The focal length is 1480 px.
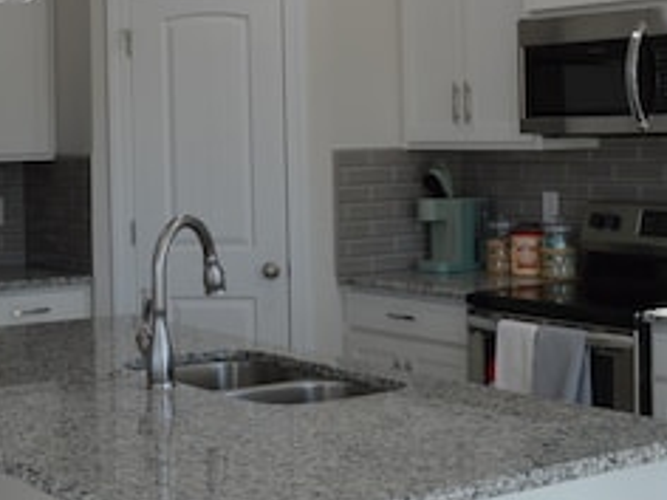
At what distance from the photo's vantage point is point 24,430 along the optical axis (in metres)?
2.68

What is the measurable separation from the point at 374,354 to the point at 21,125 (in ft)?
5.45

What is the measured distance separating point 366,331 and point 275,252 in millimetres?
432

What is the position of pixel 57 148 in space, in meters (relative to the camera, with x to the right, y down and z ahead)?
(-1.09, -0.40, 5.80)

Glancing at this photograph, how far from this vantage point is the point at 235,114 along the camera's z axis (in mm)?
5372

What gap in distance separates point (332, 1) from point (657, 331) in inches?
73.2

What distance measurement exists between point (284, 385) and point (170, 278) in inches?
85.6

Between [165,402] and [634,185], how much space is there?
251 cm

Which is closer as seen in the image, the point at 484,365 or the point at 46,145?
the point at 484,365

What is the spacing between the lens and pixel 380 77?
5.48 m

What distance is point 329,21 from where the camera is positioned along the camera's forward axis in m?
5.34

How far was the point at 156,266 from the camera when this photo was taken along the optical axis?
3033 mm

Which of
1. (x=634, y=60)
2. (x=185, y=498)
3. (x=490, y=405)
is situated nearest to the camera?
(x=185, y=498)

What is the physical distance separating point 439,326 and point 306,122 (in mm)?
910

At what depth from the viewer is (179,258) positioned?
5389 mm

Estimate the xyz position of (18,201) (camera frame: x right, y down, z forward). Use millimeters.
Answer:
(-1296, -198, 6053)

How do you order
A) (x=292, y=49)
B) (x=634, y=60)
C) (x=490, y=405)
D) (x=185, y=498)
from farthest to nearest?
(x=292, y=49)
(x=634, y=60)
(x=490, y=405)
(x=185, y=498)

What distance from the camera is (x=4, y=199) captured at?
602cm

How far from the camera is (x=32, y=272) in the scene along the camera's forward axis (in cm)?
569

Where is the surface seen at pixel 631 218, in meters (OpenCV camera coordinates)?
(0.98, -0.11, 4.91)

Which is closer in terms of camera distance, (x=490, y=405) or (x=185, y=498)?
(x=185, y=498)

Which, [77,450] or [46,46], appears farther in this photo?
[46,46]

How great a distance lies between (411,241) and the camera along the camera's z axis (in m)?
5.61
